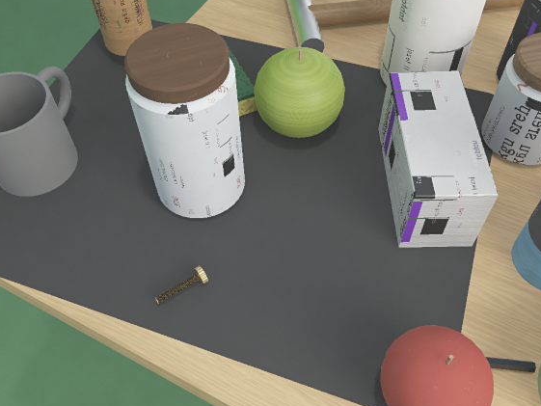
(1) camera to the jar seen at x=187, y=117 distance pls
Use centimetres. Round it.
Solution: 38
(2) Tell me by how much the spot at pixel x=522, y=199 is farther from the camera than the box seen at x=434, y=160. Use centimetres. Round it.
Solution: 7
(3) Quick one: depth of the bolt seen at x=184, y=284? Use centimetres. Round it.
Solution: 44
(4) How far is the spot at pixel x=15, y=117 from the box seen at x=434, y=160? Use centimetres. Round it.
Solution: 38
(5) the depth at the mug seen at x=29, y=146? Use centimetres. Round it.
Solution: 46
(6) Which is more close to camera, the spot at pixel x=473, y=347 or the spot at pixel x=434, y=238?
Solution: spot at pixel x=473, y=347
